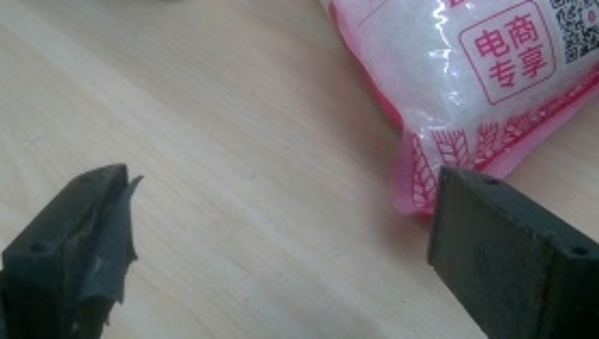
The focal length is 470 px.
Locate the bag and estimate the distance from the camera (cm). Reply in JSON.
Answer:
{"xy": [497, 22], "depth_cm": 14.5}

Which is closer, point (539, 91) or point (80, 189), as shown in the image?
point (80, 189)

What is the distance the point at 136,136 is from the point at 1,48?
84 millimetres

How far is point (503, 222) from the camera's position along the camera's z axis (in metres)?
0.081

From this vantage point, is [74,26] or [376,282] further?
[74,26]

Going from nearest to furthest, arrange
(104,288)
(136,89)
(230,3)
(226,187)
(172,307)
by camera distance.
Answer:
(104,288), (172,307), (226,187), (136,89), (230,3)

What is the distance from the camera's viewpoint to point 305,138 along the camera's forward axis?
0.563 ft

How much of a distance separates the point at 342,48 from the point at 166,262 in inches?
4.47

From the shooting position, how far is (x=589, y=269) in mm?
70

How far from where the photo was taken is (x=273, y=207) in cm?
15.6

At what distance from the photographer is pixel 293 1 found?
8.38 inches

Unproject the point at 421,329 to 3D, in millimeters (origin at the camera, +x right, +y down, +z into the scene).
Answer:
(34, 45, 138)

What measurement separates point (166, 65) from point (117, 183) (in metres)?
0.113

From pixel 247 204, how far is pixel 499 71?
0.282 feet

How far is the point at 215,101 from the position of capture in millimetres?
179

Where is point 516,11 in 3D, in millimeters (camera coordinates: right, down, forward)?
(63, -46, 145)

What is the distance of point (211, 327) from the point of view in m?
0.134

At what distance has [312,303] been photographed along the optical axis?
0.458 ft
